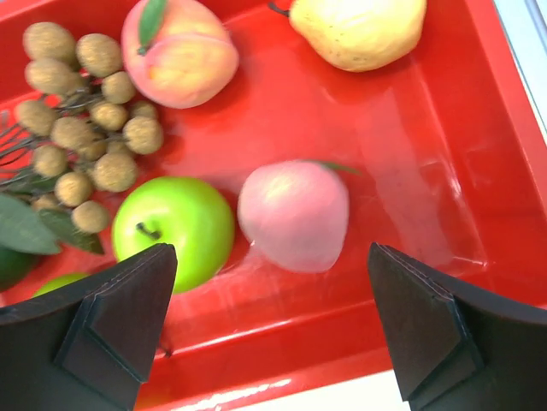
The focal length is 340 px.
To guard the green apple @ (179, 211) against a sideways collision with the green fruit @ (15, 265), on which side of the green apple should a bumper go, left or right?
left
Were the wrist camera rolled upside down about its lens axis, would the green apple show up to the right or left of the green fruit @ (15, 265)?
left
